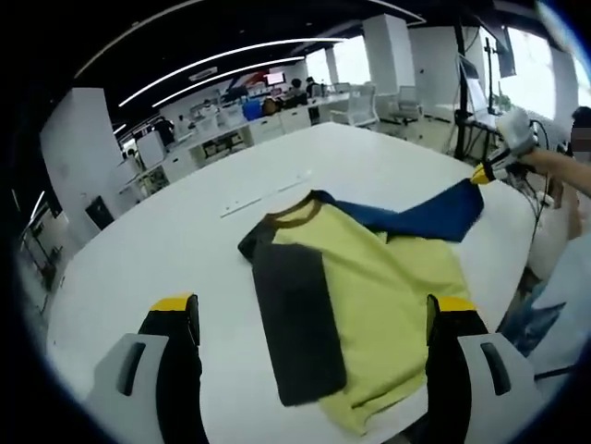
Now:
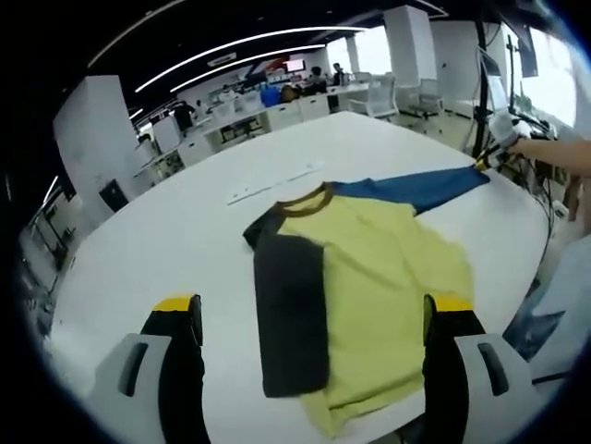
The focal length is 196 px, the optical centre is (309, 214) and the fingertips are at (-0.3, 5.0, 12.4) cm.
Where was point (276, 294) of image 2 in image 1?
[281, 301]
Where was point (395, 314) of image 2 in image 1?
[399, 312]
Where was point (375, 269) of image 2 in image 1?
[373, 271]
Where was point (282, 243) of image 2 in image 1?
[279, 251]
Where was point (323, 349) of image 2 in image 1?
[337, 350]
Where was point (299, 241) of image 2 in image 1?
[297, 248]
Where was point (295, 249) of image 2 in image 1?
[293, 256]
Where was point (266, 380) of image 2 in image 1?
[281, 388]
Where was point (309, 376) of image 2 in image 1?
[326, 379]
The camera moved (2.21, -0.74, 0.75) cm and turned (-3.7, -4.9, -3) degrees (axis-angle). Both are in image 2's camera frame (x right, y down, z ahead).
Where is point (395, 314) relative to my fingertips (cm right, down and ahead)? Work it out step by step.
In image 1: (399, 312)
Lens distortion: noticeable, but triangulation still works here
With the camera's turn undone = (399, 312) rotated by (3.7, 4.9, 3) degrees = (412, 305)
Shift in x = 412 − 395 = 17 px
Pixels from centre = 412 − 309 = 103 px
Depth = (focal length × move right − pixels from centre × move ahead) ÷ shift = (196 × 2.21 − 103 × 0.75) ÷ 17 = (433.16 − 77.25) ÷ 17 = 355.91 ÷ 17 = 20.9 cm
Right of the camera ≈ 11.1 cm
Down from the camera ≈ 12.8 cm
From the fingertips = (right, down, depth) − fingertips = (11.1, 12.8, 20.9) − (-0.3, 5.0, 12.4) = (11.4, 7.8, 8.5) cm
Between the fingers? no
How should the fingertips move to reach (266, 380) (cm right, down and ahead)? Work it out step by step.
In image 1: (281, 388)
Lens distortion: noticeable, but triangulation still works here
With the camera's turn undone = (281, 388) rotated by (3.7, 4.9, 3) degrees = (291, 364)
Shift in x = 291 − 266 = 25 px
Pixels from centre = 291 − 309 = -18 px
Depth = (focal length × move right − pixels from centre × move ahead) ÷ shift = (196 × 2.21 − (-18) × 0.75) ÷ 25 = (433.16 − (-13.5)) ÷ 25 = 446.66 ÷ 25 = 17.9 cm
Right of the camera ≈ -5.5 cm
Down from the camera ≈ 21.2 cm
From the fingertips = (right, down, depth) − fingertips = (-5.5, 21.2, 17.9) − (-0.3, 5.0, 12.4) = (-5.2, 16.2, 5.5) cm
Between the fingers? no
